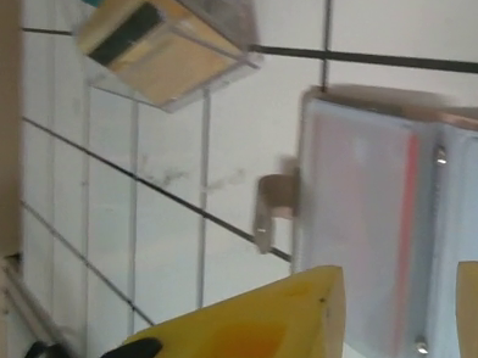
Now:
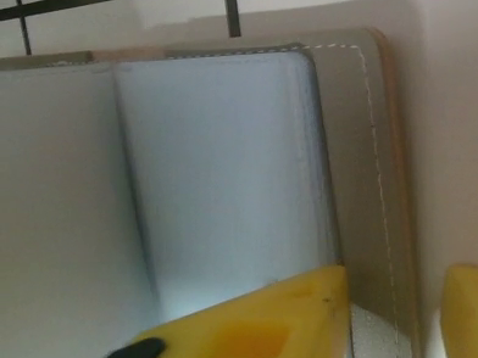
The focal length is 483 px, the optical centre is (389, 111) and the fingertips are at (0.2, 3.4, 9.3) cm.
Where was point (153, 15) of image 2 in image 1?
[461, 90]
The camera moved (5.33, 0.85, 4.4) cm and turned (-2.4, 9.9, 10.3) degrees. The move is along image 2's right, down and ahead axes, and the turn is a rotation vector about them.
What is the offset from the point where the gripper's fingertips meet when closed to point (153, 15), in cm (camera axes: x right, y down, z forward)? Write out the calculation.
In image 1: (461, 90)
Lens distortion: small
Without the rotation = (461, 90) rotated by (2.4, -9.9, -10.3) degrees = (371, 65)
Shift in x = 371 - 153 = 218 px
Pixels from centre = 371 - 389 = -18 px
Depth = (focal length × move right - pixels from centre × move ahead) / shift = (483 × 5.33 - (-18) × 4.4) / 218 = (2574.39 - (-79.2)) / 218 = 2653.59 / 218 = 12.2 cm
Right of the camera = (x - centre x) × depth / focal length = (153 - 389) × 12.2 / 483 = -6.0 cm
Down from the camera = (y - centre y) × depth / focal length = (15 - 111) × 12.2 / 483 = -2.4 cm
From the fingertips = (right, down, depth) - fingertips = (-6.0, -2.4, 12.2) - (0.2, 3.4, 9.3) = (-6.2, -5.8, 2.9) cm
Between the fingers? no
